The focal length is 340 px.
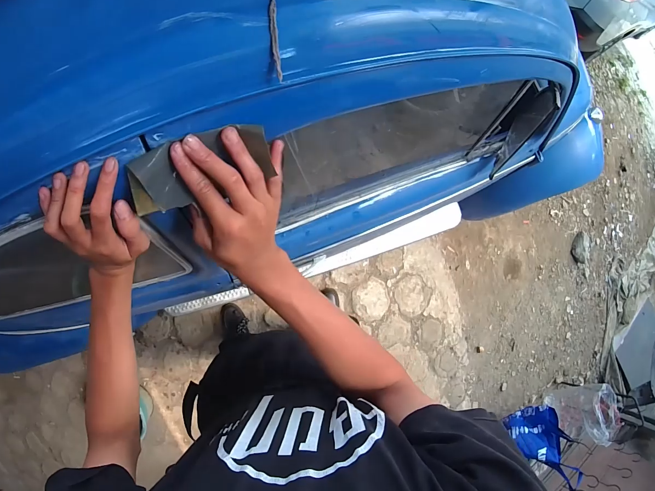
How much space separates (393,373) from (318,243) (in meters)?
0.330

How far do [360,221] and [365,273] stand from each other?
0.886 meters

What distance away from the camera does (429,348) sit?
1.550 m

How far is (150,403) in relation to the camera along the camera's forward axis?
1.277 meters

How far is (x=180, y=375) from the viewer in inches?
52.68

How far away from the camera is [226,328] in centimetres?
137.2

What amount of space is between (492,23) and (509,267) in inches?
67.02

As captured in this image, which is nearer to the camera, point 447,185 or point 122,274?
point 122,274

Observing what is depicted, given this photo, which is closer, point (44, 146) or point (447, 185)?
point (44, 146)

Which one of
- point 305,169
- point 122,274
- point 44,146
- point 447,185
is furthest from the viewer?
point 305,169

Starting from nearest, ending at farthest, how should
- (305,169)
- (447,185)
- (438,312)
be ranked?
(447,185) < (438,312) < (305,169)

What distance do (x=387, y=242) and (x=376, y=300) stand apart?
11.96 inches

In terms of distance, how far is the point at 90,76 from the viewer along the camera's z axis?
0.565 ft

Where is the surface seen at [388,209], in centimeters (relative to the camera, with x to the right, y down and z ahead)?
(12.5, -7.2, 67.5)

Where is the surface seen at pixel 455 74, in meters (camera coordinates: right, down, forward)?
(0.142, -0.175, 0.302)

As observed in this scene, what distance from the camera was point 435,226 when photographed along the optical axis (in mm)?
1396

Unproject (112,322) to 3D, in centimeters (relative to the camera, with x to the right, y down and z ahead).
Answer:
(-22.8, 8.5, 30.3)

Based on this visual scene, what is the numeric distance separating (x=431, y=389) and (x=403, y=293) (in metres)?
0.525

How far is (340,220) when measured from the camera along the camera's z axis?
634mm

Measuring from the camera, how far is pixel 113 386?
29.3 cm

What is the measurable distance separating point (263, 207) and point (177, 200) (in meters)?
0.077

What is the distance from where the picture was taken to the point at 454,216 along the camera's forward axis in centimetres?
140.8

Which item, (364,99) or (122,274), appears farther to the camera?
(122,274)
